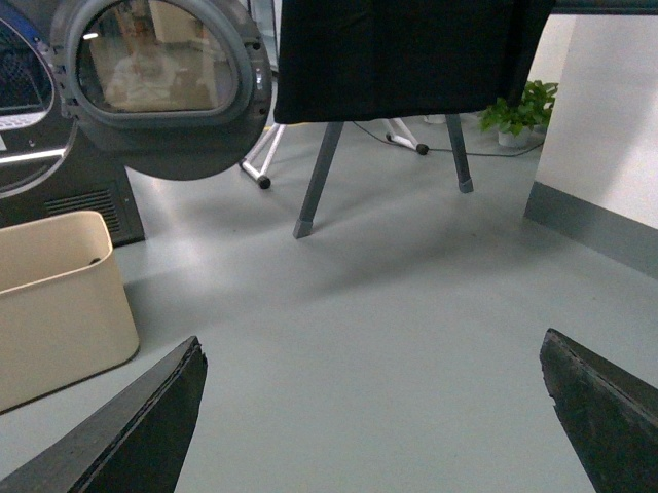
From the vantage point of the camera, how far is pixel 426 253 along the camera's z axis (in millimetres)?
1135

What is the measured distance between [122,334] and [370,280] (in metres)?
0.56

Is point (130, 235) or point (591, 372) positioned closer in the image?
point (591, 372)

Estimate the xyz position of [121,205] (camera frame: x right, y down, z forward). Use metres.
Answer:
(-0.556, -0.123, 1.091)

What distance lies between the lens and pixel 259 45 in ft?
2.44

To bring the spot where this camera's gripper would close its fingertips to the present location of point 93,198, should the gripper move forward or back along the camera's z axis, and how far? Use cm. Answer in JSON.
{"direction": "forward", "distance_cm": 94.4}

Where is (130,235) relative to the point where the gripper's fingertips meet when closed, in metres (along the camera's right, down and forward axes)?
(-0.568, -0.067, 1.045)

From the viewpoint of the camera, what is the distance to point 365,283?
101.8 centimetres

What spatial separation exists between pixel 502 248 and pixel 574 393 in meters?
1.15

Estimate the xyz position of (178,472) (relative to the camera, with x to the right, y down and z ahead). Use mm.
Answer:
(-32, 46, 85)

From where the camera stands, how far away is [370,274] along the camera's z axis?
3.456ft

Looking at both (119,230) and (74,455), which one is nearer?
(74,455)

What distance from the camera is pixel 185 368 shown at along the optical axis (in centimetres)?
8.8

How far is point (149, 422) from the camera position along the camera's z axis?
2.93 inches

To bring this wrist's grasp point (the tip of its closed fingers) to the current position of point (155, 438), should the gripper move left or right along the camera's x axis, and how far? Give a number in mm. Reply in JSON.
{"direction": "left", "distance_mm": 41}

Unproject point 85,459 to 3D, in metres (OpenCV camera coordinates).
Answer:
(-0.038, 0.032, 0.063)

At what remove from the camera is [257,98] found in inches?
30.42

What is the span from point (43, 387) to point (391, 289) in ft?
2.41

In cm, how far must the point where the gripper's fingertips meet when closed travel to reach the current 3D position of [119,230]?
117.3

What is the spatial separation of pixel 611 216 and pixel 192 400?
128.3 centimetres

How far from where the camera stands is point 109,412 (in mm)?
75

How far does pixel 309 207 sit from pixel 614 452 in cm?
112.9

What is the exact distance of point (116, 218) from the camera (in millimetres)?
1095

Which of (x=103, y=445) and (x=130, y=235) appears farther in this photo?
(x=130, y=235)
